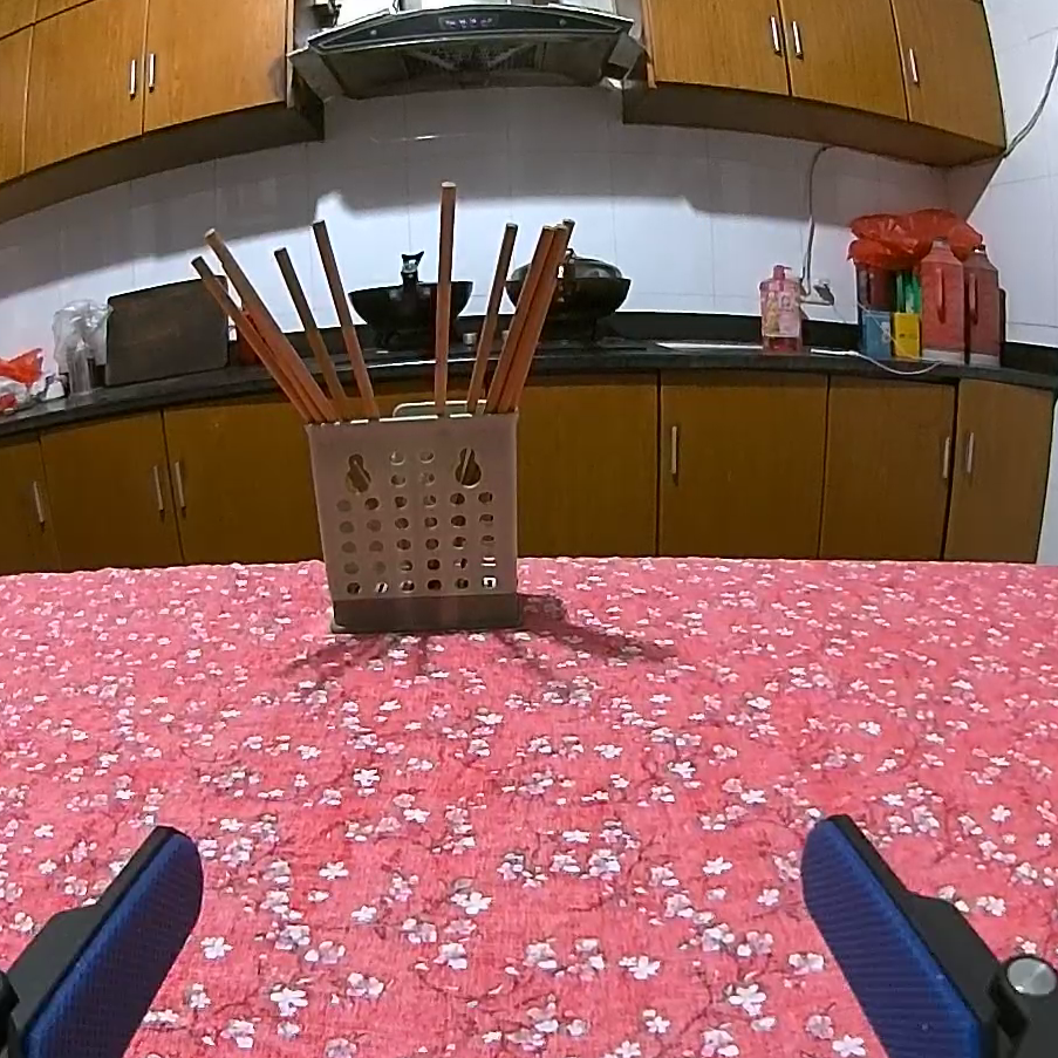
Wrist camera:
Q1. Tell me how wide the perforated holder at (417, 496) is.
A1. Around 128 mm.

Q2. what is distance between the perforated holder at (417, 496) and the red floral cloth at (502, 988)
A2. Around 312 mm.

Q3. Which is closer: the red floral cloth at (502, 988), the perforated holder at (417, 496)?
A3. The red floral cloth.

